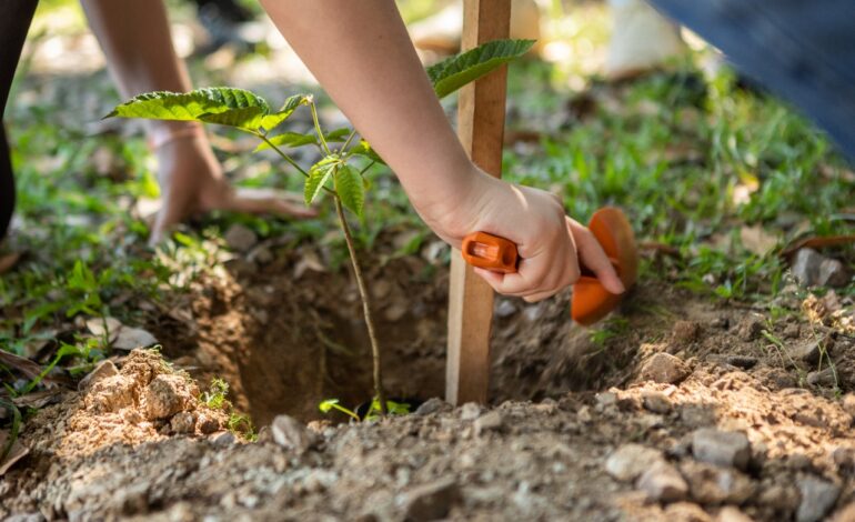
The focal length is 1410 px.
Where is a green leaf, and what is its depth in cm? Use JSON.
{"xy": [194, 106], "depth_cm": 99.0}
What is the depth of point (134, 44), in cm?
133.9
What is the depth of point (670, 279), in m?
1.261
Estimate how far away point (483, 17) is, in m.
1.054
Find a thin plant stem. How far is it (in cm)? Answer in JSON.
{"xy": [365, 307], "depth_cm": 111.5}
